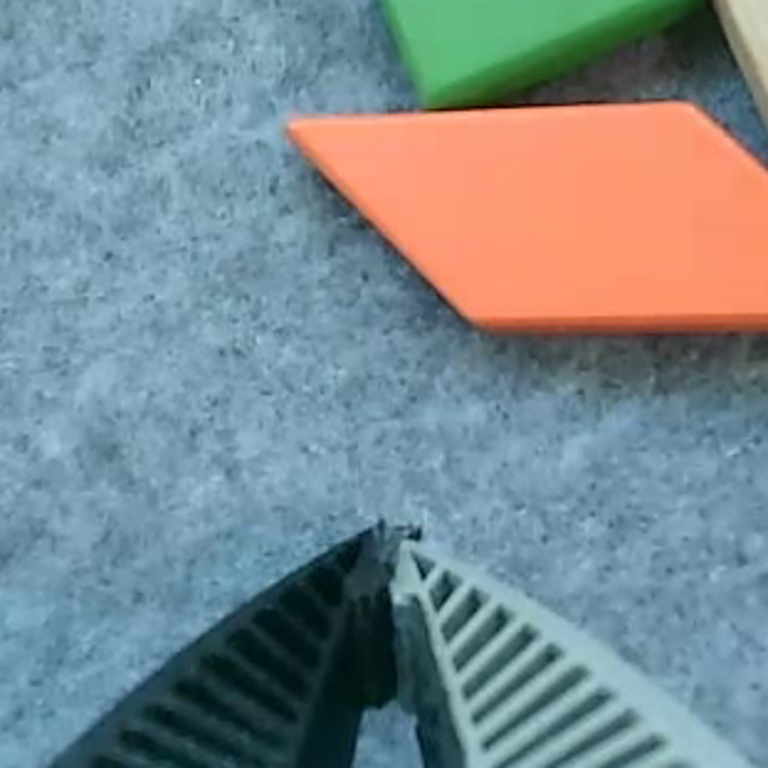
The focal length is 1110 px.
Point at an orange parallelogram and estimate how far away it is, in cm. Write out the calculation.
Position in the image: (618, 216)
Edge pixels: (601, 107), (601, 329)
Size in pixels = 329 − 107 = 222 px
True size ≈ 2.5 cm
Depth = focal length × true size / size in pixels = 1110 × 2.5 / 222 = 12.5 cm
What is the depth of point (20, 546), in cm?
14.6
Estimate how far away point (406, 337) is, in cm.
13.9
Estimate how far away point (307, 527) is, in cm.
13.9
